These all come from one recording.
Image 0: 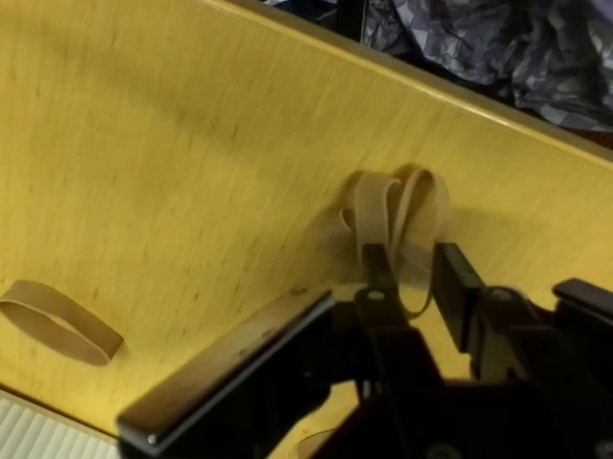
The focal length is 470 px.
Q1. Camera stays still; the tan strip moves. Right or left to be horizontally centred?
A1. right

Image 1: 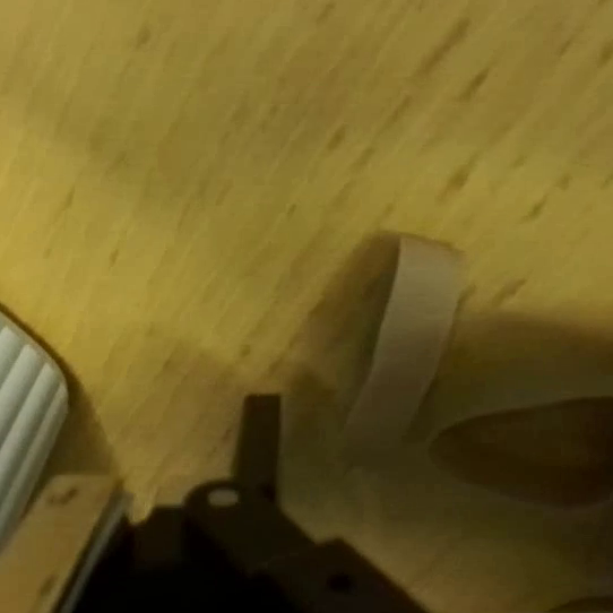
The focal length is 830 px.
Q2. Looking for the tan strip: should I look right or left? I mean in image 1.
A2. right

